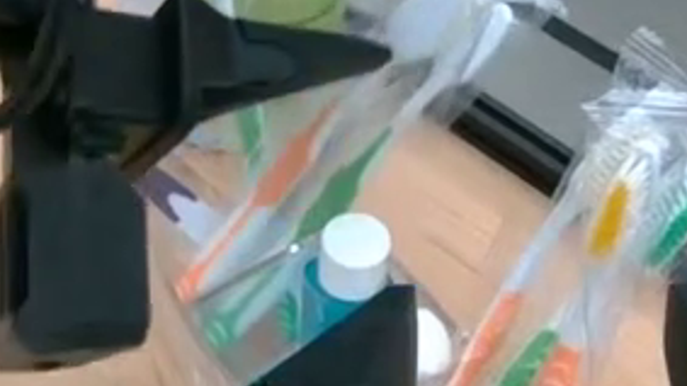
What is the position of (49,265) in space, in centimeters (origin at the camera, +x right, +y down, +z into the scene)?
(-5.0, 1.3, 14.5)

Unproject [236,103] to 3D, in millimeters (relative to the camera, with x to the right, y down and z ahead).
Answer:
(-23, -21, 184)

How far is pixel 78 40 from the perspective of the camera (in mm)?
158

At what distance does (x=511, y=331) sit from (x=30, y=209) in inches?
5.11

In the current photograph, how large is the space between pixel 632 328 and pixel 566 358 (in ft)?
0.517

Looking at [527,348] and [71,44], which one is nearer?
[71,44]

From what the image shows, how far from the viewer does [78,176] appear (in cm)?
15.1

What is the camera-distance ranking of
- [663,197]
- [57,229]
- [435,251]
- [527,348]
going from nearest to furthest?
[57,229], [663,197], [527,348], [435,251]

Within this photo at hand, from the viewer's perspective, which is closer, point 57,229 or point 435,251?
point 57,229

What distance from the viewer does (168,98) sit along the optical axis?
0.561ft

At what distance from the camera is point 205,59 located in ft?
0.571

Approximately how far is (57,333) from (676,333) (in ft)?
0.337

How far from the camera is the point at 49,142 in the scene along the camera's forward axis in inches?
6.27

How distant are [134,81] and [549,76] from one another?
163.2 cm

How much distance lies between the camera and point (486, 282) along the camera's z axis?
361 millimetres

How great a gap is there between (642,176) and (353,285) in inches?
4.33

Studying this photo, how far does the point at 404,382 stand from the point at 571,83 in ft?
5.587

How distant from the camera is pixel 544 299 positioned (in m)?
0.207

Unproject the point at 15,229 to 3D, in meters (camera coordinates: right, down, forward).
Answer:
(-0.057, 0.006, 0.149)

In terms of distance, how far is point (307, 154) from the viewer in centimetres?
26.8

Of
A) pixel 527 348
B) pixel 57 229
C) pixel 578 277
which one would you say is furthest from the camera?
pixel 527 348

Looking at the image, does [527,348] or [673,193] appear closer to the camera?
[673,193]

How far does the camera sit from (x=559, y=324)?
8.14 inches
